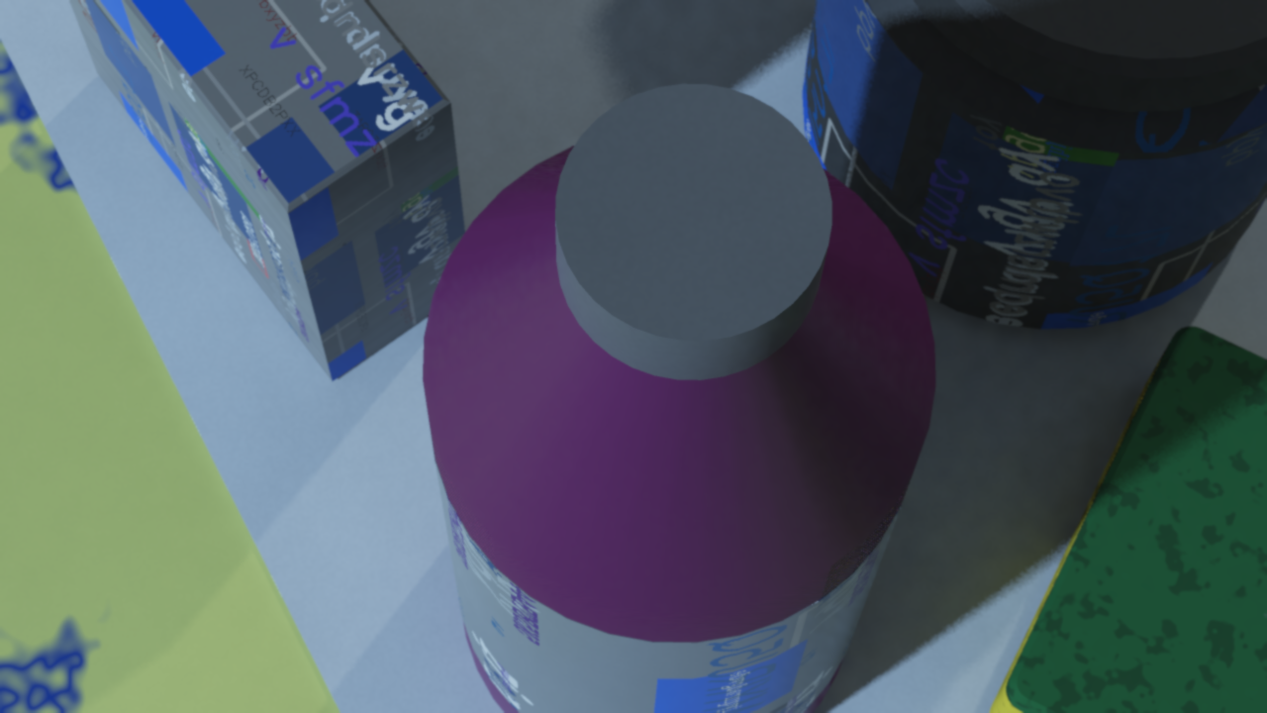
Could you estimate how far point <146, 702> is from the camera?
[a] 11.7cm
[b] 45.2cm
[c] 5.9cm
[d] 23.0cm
b
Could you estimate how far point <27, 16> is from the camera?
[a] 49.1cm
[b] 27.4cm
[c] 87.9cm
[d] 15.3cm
a
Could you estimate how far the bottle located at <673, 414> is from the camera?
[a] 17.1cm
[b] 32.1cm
b
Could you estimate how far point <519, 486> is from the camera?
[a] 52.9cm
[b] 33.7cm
b
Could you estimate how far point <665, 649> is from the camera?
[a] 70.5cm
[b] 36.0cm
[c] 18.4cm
b
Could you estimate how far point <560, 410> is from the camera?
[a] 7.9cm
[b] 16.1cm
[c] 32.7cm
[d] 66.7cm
c
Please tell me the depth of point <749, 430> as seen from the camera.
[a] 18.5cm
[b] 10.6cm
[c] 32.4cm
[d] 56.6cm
c
